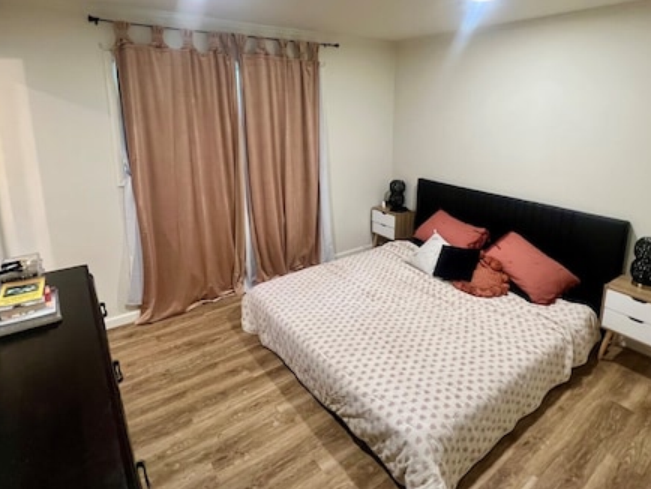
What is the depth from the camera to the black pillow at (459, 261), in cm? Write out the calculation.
Opposite edges: (435, 263), (478, 263)
True size parallel to the image plane ≈ 33.0 cm
Apparent size = 478 - 435 = 43 px
Focal length ≈ 390 px
Distance = focal length * true size / apparent size = 390 * 33.0 / 43 = 299.3 cm
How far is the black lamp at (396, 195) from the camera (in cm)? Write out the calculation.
Opposite edges: (395, 179), (394, 212)
True size parallel to the image plane ≈ 35.6 cm
Apparent size = sqrt((395 - 394)^2 + (212 - 179)^2) = 33 px
Distance = focal length * true size / apparent size = 390 * 35.6 / 33 = 420.7 cm
